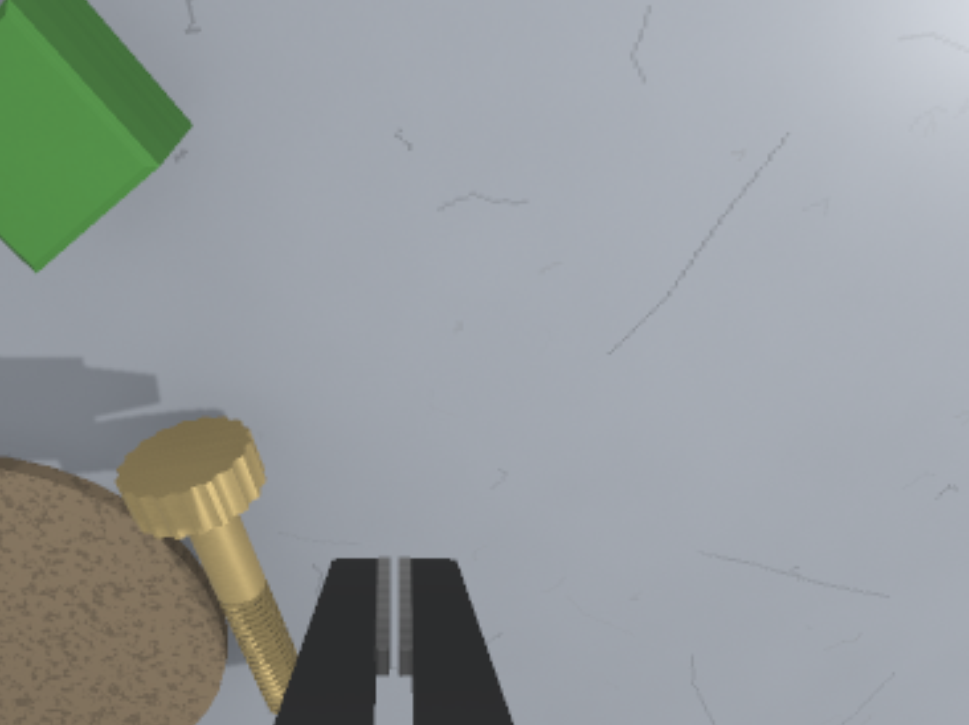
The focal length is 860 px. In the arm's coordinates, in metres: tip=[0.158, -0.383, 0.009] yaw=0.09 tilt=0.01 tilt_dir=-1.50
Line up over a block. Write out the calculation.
Block: pixel (41, 123)
Where the gripper would land: (395, 374)
Offset right in the picture ≈ -0.043 m
Offset up in the picture ≈ 0.048 m
Picture right, in the arm's axes = (cos(yaw), sin(yaw)) = (cos(0.09), sin(0.09)) = (0.996, 0.090)
Picture up, in the arm's axes = (-sin(yaw), cos(yaw)) = (-0.090, 0.996)
Move = offset right * picture right + offset up * picture up = -0.043 * (0.996, 0.090) + 0.048 * (-0.090, 0.996) = (-0.047, 0.044) m
Goal = tip + move = (0.158, -0.383) + (-0.047, 0.044) = (0.111, -0.339) m
Length of the move = sqrt((-0.047)^2 + 0.044^2) = 0.064 m
Lined up already (within 0.02 m)? 0.064 >= 0.02, so no
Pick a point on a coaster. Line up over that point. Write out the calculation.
Coaster: pixel (6, 612)
Where the gripper would land: (395, 374)
Offset right in the picture ≈ -0.080 m
Offset up in the picture ≈ -0.054 m
Picture right, in the arm's axes = (cos(yaw), sin(yaw)) = (cos(0.09), sin(0.09)) = (0.996, 0.090)
Picture up, in the arm's axes = (-sin(yaw), cos(yaw)) = (-0.090, 0.996)
Move = offset right * picture right + offset up * picture up = -0.080 * (0.996, 0.090) + (-0.054) * (-0.090, 0.996) = (-0.075, -0.061) m
Goal = tip + move = (0.158, -0.383) + (-0.075, -0.061) = (0.083, -0.444) m
Length of the move = sqrt((-0.075)^2 + (-0.061)^2) = 0.097 m
Lined up already (within 0.02 m)? 0.097 >= 0.02, so no
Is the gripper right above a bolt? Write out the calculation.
Bolt: pixel (199, 496)
Where the gripper would land: (395, 374)
Offset right in the picture ≈ -0.031 m
Offset up in the picture ≈ -0.010 m
Picture right, in the arm's axes = (cos(yaw), sin(yaw)) = (cos(0.09), sin(0.09)) = (0.996, 0.090)
Picture up, in the arm's axes = (-sin(yaw), cos(yaw)) = (-0.090, 0.996)
Move = offset right * picture right + offset up * picture up = -0.031 * (0.996, 0.090) + (-0.010) * (-0.090, 0.996) = (-0.030, -0.013) m
Goal = tip + move = (0.158, -0.383) + (-0.030, -0.013) = (0.128, -0.396) m
Length of the move = sqrt((-0.030)^2 + (-0.013)^2) = 0.033 m
Lined up (within 0.02 m)? 0.033 >= 0.02, so no
